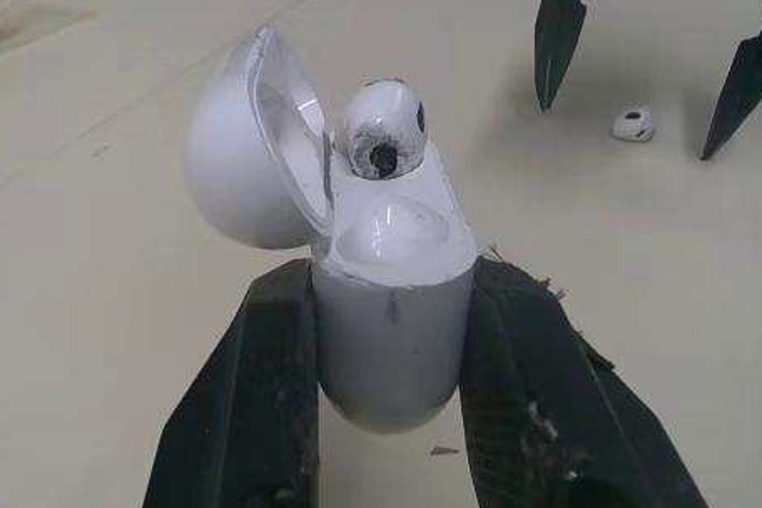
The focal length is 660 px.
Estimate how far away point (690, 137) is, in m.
0.308
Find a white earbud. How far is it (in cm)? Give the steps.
Pixel: (381, 136)
Edges: (356, 96), (412, 169)
Apparent size = sqrt((412 - 356)^2 + (169 - 96)^2) = 92 px
Physical size: about 1.2 cm
Distance from the camera = focal length * physical size / apparent size = 660 * 1.2 / 92 = 8.6 cm
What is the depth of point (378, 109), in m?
0.086
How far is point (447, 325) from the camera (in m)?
0.078
